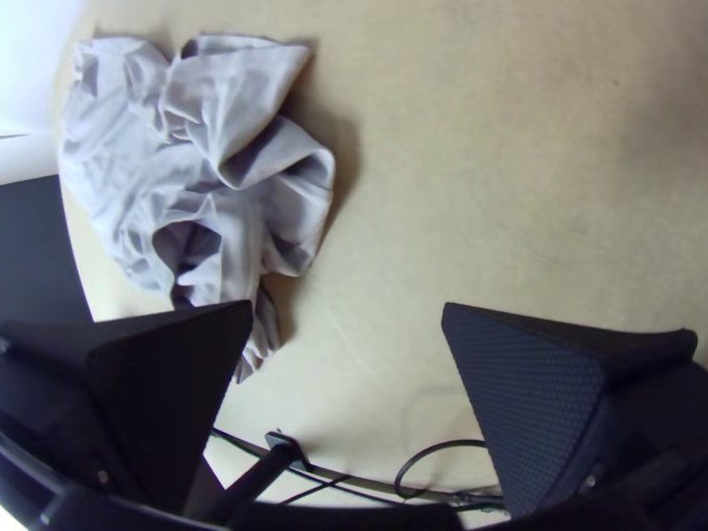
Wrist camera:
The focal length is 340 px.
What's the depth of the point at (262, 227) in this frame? 22.3 centimetres
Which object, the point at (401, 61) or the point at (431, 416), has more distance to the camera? the point at (431, 416)
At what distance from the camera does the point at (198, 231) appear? 26.3 centimetres
